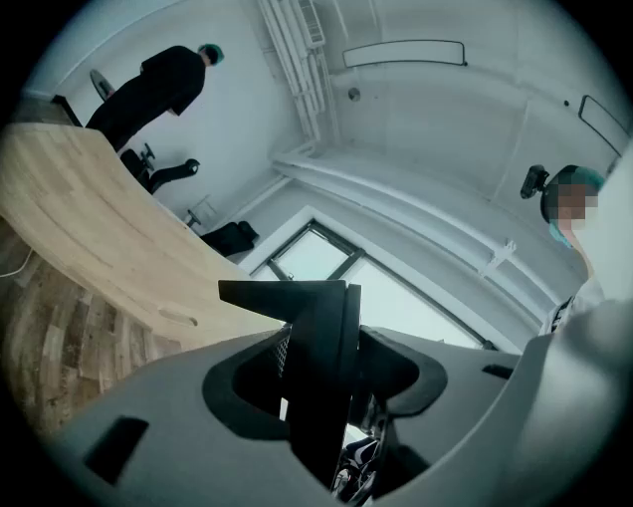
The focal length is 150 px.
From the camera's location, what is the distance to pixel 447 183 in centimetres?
144.3

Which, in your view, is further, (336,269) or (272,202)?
(272,202)

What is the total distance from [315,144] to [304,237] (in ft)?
5.530

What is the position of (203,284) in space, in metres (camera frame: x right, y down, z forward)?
(-0.460, 0.125, 0.528)

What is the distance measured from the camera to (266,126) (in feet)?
6.408

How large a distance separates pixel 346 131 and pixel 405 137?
108.5cm

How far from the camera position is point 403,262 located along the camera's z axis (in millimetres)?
1251

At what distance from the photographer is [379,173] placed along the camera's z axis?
6.103 feet

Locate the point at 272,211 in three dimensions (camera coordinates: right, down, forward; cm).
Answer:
(-67.3, -63.6, 220.1)

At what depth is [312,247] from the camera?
205.8cm

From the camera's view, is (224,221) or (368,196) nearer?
(368,196)

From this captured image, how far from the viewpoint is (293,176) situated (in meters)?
2.149

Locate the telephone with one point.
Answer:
[321,348]

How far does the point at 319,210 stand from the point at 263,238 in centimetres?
83.1

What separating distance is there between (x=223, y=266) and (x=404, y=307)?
5.316 feet

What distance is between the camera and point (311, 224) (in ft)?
7.295

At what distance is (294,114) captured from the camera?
2.078 meters

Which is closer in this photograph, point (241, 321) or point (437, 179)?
point (241, 321)
